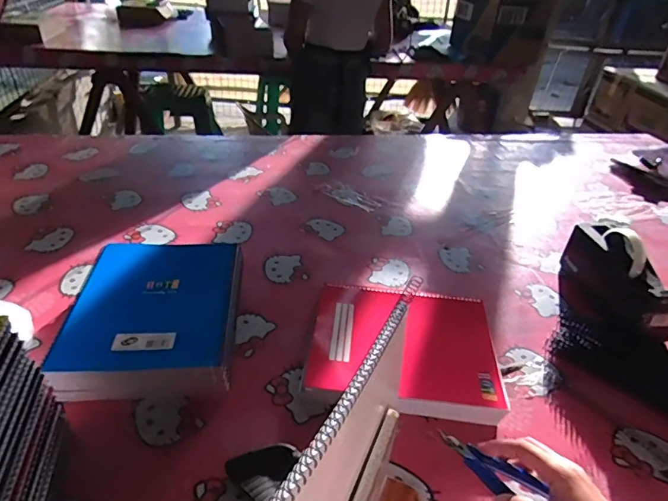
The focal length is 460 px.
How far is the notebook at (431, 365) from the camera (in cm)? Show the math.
Endpoints: (303, 366), (506, 392)
Physical span ≈ 28.7 cm
Apparent span = sqrt((506 - 303)^2 + (392 - 366)^2) = 205 px
Depth = focal length * physical span / apparent span = 460 * 28.7 / 205 = 64.4 cm
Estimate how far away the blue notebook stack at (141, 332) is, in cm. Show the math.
Endpoints: (42, 365), (228, 363)
Physical span ≈ 26.1 cm
Apparent span = sqrt((228 - 42)^2 + (365 - 363)^2) = 186 px
Depth = focal length * physical span / apparent span = 460 * 26.1 / 186 = 64.5 cm
